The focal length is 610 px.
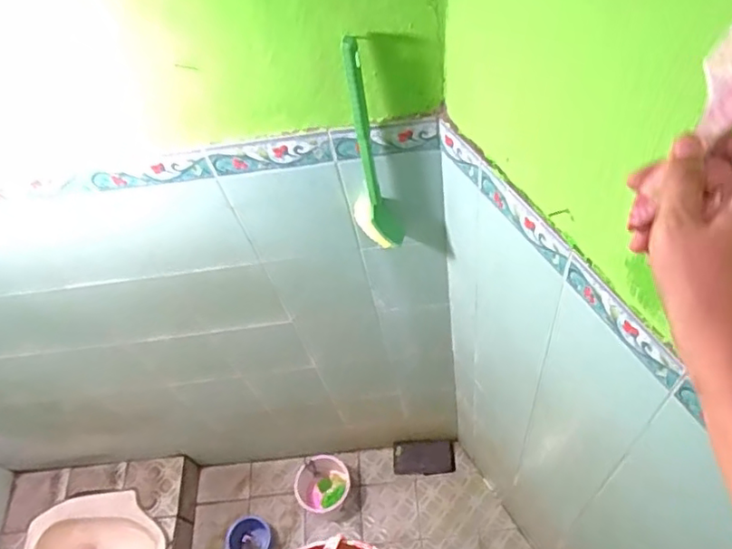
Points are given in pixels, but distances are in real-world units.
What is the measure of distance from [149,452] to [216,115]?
1.671m

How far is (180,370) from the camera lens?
184.1 cm

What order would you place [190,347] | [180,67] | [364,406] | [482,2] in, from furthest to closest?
[364,406] → [190,347] → [180,67] → [482,2]

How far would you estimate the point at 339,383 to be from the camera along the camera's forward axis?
1829 millimetres

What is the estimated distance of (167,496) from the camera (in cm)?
228.6

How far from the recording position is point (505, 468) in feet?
5.963

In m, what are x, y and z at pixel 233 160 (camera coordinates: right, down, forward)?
(-0.220, -0.190, 1.033)

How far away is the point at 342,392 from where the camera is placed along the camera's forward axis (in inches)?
74.34

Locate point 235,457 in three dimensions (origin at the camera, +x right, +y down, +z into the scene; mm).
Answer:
(-498, 707, 2383)

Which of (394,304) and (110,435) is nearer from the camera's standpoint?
(394,304)

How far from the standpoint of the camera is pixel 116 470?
7.606 ft

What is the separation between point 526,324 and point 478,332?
0.944ft

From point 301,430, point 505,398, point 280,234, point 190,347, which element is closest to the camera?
point 280,234

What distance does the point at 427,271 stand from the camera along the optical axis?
4.443 feet

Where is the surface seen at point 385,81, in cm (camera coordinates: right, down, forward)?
(3.0, -29.2, 91.7)

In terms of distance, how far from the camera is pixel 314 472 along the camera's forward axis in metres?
2.269

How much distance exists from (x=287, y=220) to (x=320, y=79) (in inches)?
13.99

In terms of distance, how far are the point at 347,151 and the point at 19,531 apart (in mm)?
2144

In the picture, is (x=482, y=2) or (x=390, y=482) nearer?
(x=482, y=2)

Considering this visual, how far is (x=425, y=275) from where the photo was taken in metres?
1.372

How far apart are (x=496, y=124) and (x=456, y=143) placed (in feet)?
0.357

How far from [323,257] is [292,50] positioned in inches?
20.50

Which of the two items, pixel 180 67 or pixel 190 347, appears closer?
pixel 180 67
